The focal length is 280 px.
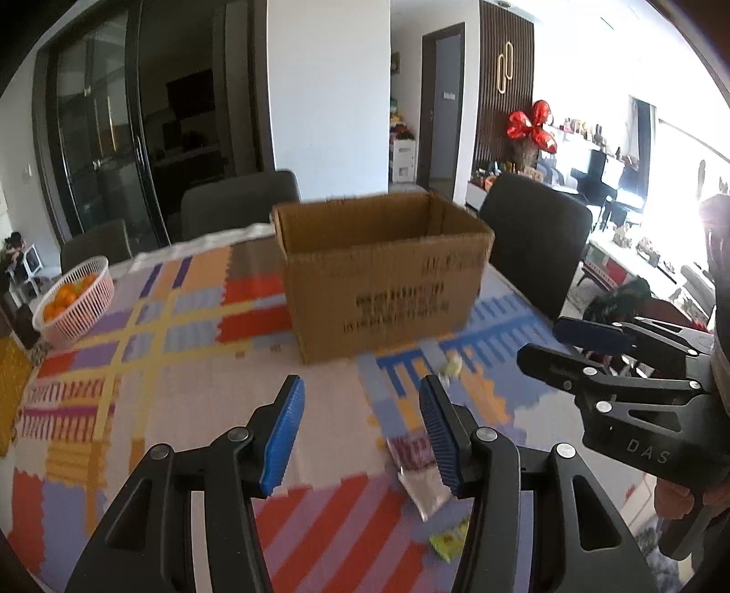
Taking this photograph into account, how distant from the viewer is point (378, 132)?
1.23 m

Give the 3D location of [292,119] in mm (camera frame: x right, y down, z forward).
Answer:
(-328, -902, 1076)

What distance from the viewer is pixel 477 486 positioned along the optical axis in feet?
0.20

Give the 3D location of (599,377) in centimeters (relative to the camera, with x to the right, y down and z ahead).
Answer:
(9.9, 2.8, 8.4)

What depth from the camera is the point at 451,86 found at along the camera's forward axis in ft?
8.33

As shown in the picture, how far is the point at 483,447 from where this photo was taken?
0.226 feet

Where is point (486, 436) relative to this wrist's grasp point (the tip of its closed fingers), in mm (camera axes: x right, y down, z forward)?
(38, 3, -58)

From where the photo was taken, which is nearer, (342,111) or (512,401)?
(512,401)

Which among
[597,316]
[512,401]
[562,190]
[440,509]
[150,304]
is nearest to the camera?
[440,509]

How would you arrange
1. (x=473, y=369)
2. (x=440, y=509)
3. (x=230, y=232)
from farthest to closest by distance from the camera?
(x=230, y=232) > (x=473, y=369) > (x=440, y=509)

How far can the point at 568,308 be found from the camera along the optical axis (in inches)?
59.67

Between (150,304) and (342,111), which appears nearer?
(150,304)

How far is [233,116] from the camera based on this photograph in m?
1.12

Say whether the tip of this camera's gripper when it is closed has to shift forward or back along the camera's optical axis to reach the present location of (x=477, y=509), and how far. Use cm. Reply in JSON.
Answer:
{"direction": "back", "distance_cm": 8.0}

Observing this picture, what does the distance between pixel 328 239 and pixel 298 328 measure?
15.3cm

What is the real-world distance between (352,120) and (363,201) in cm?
112.4

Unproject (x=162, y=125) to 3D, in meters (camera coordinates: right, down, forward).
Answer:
(-2.410, -2.240, 2.186)

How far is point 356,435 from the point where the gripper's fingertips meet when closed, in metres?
0.16

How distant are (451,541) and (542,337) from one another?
31.7 centimetres

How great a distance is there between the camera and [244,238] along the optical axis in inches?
23.90

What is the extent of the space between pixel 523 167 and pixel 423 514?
2.92m

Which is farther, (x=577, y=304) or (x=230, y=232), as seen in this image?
(x=577, y=304)

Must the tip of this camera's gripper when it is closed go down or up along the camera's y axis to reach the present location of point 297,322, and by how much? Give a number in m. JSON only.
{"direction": "up", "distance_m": 0.022}

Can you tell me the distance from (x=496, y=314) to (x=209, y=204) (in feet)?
2.55

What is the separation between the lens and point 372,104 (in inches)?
44.13

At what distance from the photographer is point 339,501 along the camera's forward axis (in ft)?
0.70

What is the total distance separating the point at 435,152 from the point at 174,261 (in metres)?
3.49
